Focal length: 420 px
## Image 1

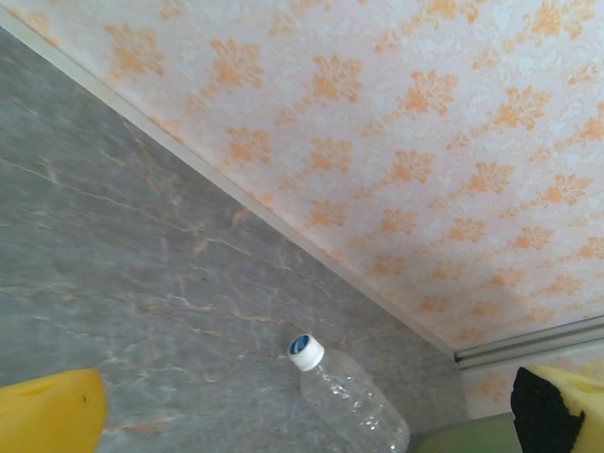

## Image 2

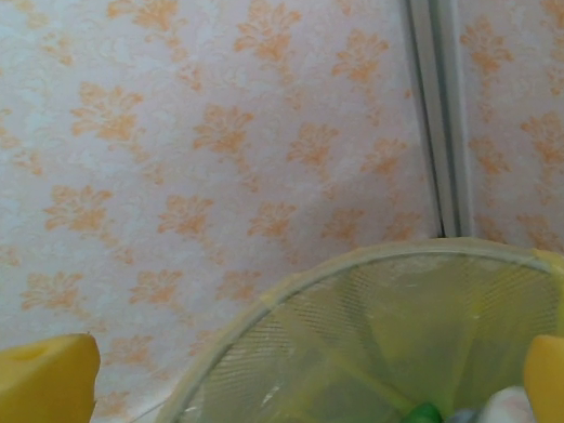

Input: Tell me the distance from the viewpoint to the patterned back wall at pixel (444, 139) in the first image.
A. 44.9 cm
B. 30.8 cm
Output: A. 44.9 cm
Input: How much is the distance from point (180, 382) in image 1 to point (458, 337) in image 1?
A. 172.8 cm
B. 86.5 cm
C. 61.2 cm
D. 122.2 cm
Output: C. 61.2 cm
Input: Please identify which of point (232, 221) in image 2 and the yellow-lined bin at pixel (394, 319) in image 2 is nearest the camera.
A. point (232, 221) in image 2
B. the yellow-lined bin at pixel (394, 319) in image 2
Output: B. the yellow-lined bin at pixel (394, 319) in image 2
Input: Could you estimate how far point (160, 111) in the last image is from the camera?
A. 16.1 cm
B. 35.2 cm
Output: B. 35.2 cm
